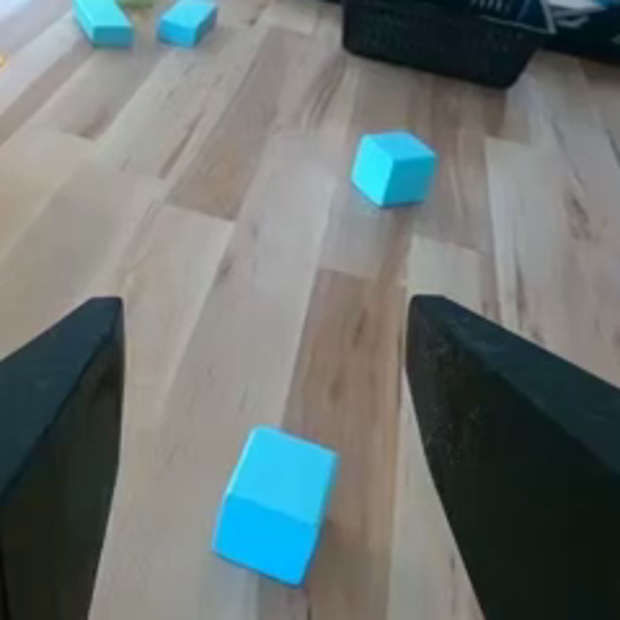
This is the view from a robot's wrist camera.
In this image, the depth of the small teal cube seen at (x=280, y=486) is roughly 25.5 centimeters.
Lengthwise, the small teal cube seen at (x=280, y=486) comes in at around 4.2 centimeters.
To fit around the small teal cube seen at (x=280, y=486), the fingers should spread 2.9 centimeters.
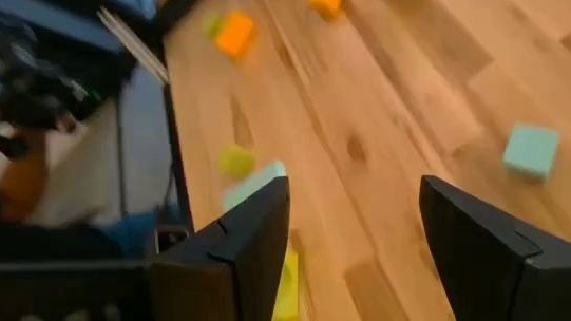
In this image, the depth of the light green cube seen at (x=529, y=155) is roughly 24.3 centimeters.
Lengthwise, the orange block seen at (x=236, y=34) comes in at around 6.3 centimeters.
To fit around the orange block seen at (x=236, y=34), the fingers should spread 4.3 centimeters.
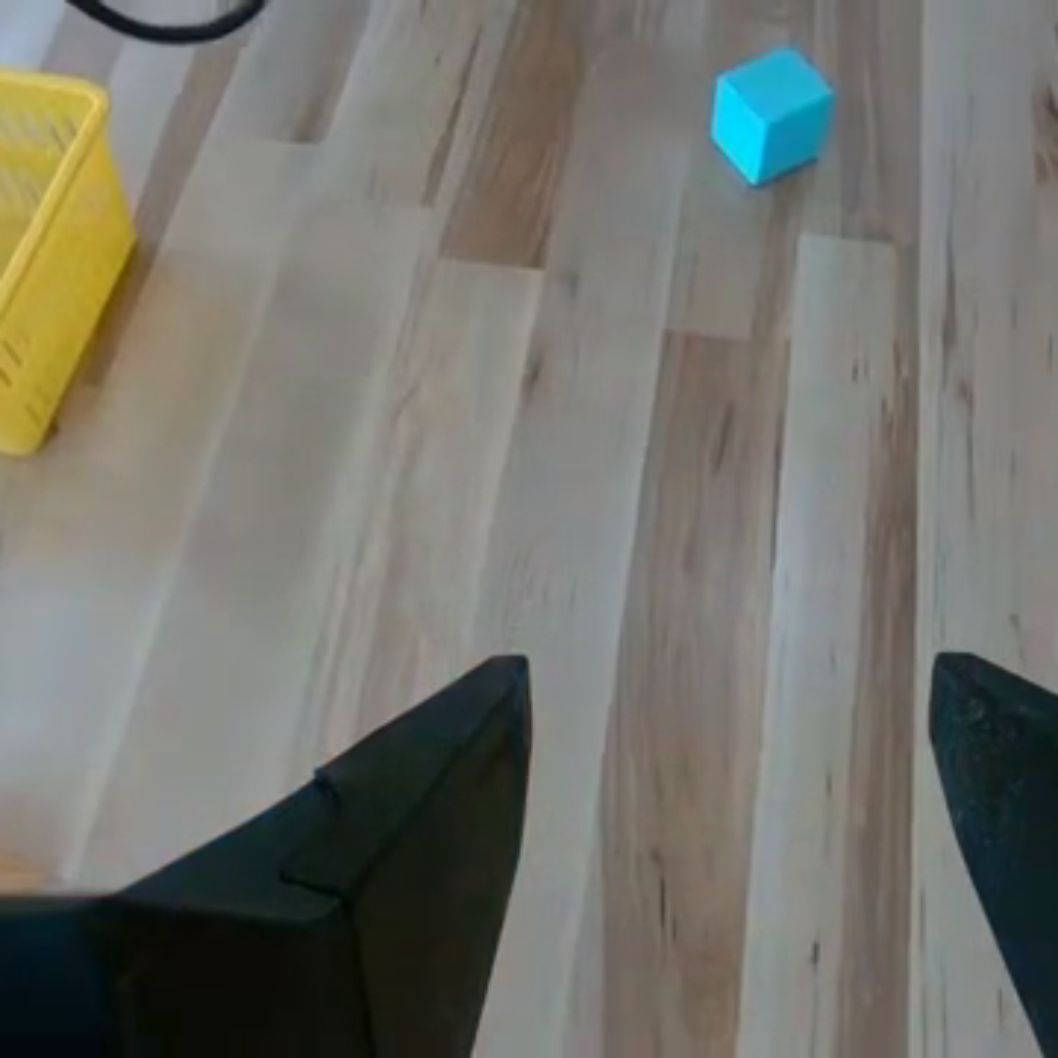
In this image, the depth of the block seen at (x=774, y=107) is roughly 33.4 centimeters.
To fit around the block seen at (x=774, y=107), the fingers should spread 4.5 centimeters.
